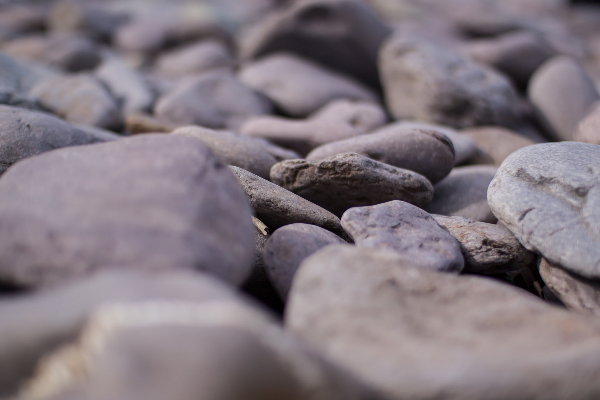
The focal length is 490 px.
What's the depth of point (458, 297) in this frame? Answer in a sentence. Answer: Point (458, 297) lies at roughly 13.2 cm from the camera.
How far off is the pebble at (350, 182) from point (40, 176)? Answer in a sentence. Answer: As the crow flies, point (40, 176) to the pebble at (350, 182) is 9.9 cm.
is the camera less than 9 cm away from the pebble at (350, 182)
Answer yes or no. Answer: No
